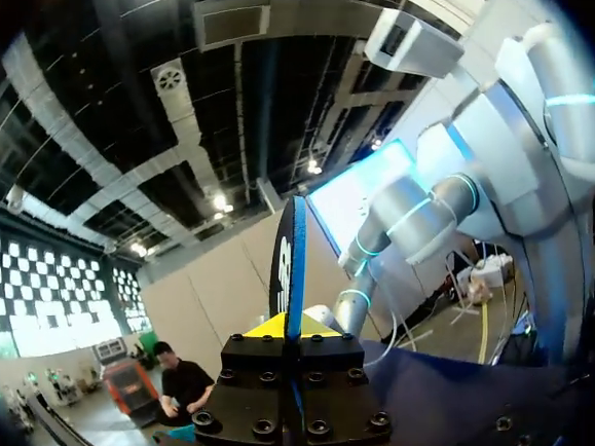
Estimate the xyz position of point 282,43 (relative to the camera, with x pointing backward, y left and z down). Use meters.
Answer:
(-3.003, 0.272, -3.331)

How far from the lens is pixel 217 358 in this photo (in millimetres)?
1957

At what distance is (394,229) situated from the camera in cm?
39.1

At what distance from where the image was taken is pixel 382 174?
71.14 inches

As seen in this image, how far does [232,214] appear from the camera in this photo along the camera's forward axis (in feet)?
21.970

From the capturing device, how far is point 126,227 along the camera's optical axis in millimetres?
4796

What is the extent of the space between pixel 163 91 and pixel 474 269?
4.868 metres

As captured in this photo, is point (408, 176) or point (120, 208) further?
point (120, 208)

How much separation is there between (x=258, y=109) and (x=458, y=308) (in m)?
4.816

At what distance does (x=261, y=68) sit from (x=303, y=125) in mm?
2118

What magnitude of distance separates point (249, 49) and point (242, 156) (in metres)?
2.778

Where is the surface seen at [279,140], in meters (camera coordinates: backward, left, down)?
(-5.294, 0.470, -2.127)

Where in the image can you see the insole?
(288,261)

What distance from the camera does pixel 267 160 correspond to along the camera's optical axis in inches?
226.26

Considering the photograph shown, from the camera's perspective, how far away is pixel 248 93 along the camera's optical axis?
3.712 meters

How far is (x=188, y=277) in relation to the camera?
2.179 meters

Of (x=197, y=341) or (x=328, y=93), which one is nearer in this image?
(x=197, y=341)

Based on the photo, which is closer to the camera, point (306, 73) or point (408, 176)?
point (408, 176)
